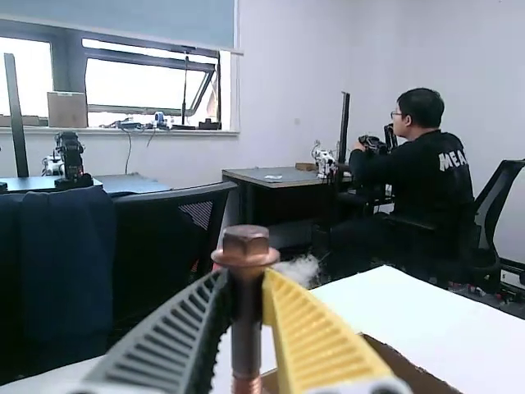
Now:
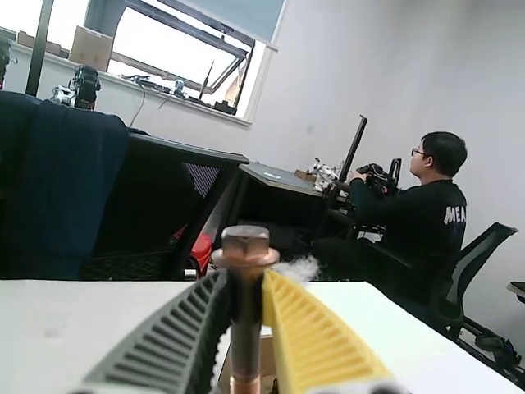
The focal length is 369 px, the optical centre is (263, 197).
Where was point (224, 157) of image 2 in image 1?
[213, 189]
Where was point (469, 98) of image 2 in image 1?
[444, 42]
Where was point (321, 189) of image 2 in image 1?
[325, 175]
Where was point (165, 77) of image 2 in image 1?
[144, 113]
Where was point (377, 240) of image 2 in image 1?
[391, 211]
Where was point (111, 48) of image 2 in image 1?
[86, 102]
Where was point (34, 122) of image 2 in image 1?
[21, 220]
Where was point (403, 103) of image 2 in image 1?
[381, 67]
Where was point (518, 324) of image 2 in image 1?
out of view
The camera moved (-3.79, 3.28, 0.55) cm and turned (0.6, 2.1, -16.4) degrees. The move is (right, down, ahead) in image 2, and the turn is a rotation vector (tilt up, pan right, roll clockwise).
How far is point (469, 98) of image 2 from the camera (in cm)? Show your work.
In image 1: (444, 42)
Lens distortion: small
Without the rotation = (444, 42) rotated by (-0.6, -2.1, 16.4) degrees = (462, 103)
Parallax in x = 462 − 469 = -7 px, too small to triangulate
Estimated depth ≈ 214.2 cm
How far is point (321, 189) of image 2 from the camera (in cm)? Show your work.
In image 1: (325, 175)
Lens distortion: small
Without the rotation = (325, 175) rotated by (-0.6, -2.1, 16.4) degrees = (314, 195)
Parallax in x = 314 − 321 = -7 px, too small to triangulate
Estimated depth ≈ 196.9 cm
